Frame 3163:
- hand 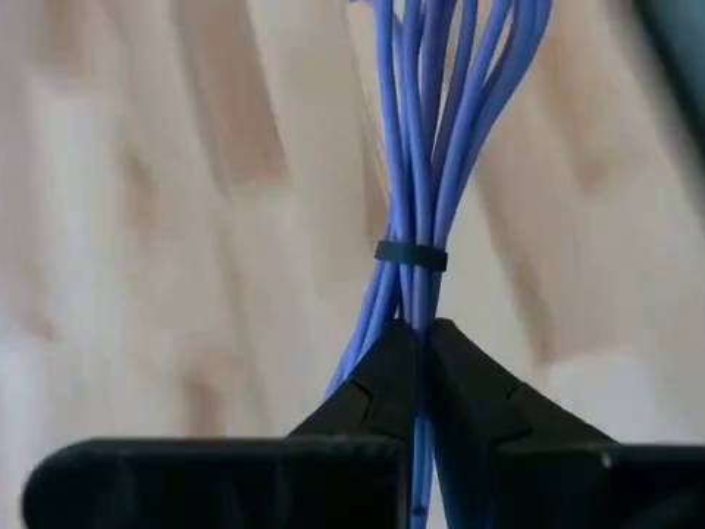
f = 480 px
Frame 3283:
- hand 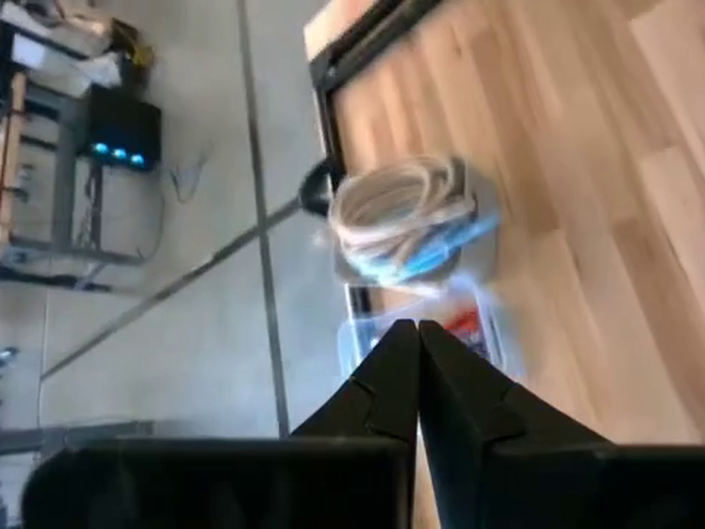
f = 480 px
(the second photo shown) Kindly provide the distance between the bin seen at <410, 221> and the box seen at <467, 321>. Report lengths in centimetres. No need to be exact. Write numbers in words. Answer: fifteen centimetres
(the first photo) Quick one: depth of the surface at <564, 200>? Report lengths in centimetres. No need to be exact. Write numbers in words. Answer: nineteen centimetres
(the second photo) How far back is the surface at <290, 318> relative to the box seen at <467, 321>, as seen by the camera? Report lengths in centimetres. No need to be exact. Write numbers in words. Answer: one hundred sixty-two centimetres
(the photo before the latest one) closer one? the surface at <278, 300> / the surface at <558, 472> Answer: the surface at <558, 472>
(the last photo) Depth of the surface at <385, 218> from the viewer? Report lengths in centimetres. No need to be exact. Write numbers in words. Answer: fifty centimetres
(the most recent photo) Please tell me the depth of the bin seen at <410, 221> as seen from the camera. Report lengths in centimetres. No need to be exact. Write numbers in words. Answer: forty-seven centimetres
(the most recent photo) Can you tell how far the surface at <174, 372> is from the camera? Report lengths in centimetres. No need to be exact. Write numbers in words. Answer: two hundred eighty-three centimetres
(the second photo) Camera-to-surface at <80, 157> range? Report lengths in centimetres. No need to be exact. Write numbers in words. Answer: three hundred thirty-three centimetres
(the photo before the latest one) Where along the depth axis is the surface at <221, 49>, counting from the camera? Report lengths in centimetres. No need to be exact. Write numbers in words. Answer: twenty-three centimetres
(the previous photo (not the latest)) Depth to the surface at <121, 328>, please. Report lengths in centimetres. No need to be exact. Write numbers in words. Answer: twenty-two centimetres
